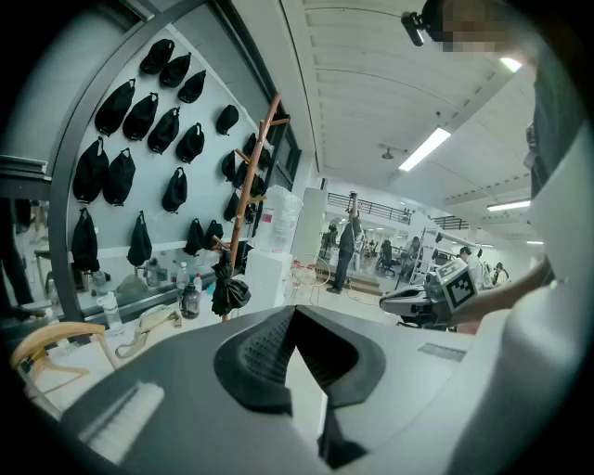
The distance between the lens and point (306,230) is 2.50 meters.
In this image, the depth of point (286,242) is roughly 1.06 meters.
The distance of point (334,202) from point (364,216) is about 1.14 meters.
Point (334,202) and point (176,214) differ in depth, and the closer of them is point (176,214).
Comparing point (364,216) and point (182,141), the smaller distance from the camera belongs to point (182,141).
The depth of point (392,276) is 4.09 meters.
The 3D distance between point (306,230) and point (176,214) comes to 2.00 meters.
